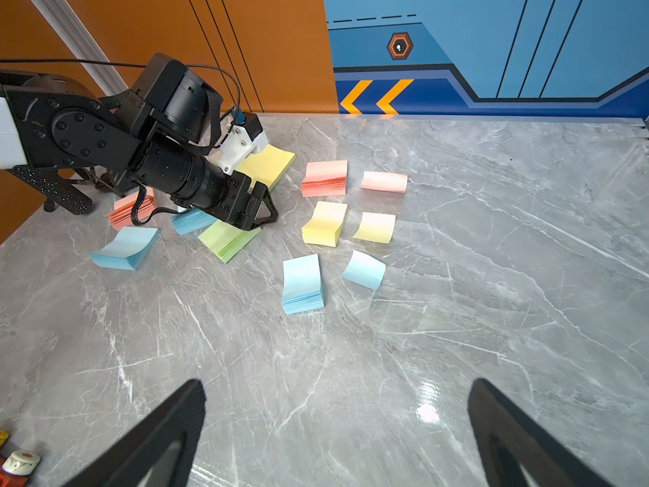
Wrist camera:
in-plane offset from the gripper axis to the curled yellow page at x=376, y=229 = 2.2 inches right and 3.4 inches down
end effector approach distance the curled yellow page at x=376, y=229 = 12.4 inches
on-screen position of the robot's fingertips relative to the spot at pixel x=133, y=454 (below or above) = above
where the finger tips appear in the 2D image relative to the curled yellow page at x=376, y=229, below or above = below
